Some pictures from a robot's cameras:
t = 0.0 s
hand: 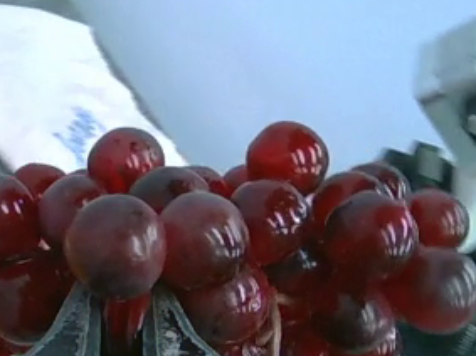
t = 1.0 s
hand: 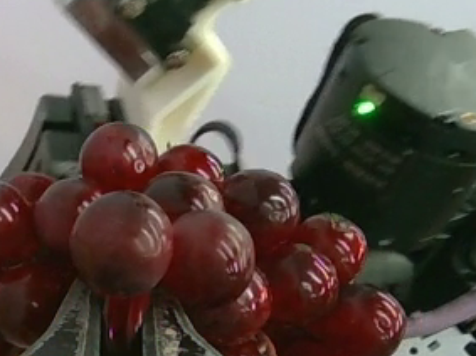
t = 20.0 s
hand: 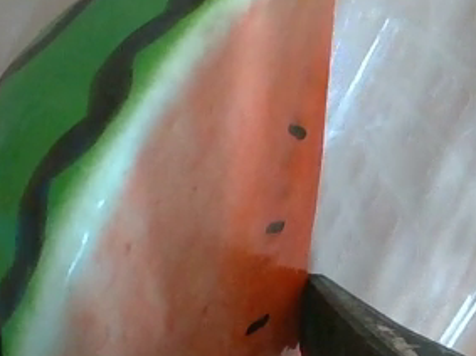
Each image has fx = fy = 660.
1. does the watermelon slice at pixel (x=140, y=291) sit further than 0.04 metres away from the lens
Yes.
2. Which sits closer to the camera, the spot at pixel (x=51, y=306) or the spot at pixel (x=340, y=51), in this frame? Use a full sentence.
Comparing how far the spot at pixel (x=51, y=306) and the spot at pixel (x=340, y=51) are from the camera, the nearer is the spot at pixel (x=51, y=306).
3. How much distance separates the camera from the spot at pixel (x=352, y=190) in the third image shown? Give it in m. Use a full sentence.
Along the camera's viewing axis, the spot at pixel (x=352, y=190) in the third image shown is 0.153 metres out.
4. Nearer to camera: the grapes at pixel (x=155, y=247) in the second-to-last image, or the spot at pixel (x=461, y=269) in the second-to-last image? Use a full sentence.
Comparing the grapes at pixel (x=155, y=247) in the second-to-last image with the spot at pixel (x=461, y=269) in the second-to-last image, the nearer to the camera is the grapes at pixel (x=155, y=247) in the second-to-last image.
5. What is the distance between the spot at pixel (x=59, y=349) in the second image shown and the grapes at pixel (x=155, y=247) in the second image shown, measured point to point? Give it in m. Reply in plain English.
Straight-line distance, the spot at pixel (x=59, y=349) in the second image shown to the grapes at pixel (x=155, y=247) in the second image shown: 0.029 metres.
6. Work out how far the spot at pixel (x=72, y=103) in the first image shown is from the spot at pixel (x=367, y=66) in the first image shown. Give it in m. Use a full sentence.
The distance from the spot at pixel (x=72, y=103) in the first image shown to the spot at pixel (x=367, y=66) in the first image shown is 0.349 metres.
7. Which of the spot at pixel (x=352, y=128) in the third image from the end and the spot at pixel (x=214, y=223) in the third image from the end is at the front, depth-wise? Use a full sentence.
Depth-wise, of the spot at pixel (x=352, y=128) in the third image from the end and the spot at pixel (x=214, y=223) in the third image from the end, the nearer is the spot at pixel (x=214, y=223) in the third image from the end.
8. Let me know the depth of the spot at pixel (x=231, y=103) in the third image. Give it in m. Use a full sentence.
From where the picture was taken, the spot at pixel (x=231, y=103) in the third image is about 0.096 metres away.
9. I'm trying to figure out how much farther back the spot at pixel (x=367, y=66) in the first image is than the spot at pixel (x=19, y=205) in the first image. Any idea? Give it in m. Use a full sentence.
Behind the spot at pixel (x=19, y=205) in the first image, at a greater camera distance, sits the spot at pixel (x=367, y=66) in the first image, by 0.674 metres.
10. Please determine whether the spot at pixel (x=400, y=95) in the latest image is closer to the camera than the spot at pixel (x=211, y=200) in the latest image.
No.
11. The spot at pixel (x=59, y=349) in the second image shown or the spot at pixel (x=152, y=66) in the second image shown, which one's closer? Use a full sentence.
Between the spot at pixel (x=59, y=349) in the second image shown and the spot at pixel (x=152, y=66) in the second image shown, the nearer to the camera turns out to be the spot at pixel (x=59, y=349) in the second image shown.
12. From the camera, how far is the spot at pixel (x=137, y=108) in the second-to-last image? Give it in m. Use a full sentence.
Judging by eye, the spot at pixel (x=137, y=108) in the second-to-last image is 0.192 metres from the camera.
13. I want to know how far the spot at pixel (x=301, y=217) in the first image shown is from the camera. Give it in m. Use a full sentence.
The range from the camera to the spot at pixel (x=301, y=217) in the first image shown is 0.154 metres.
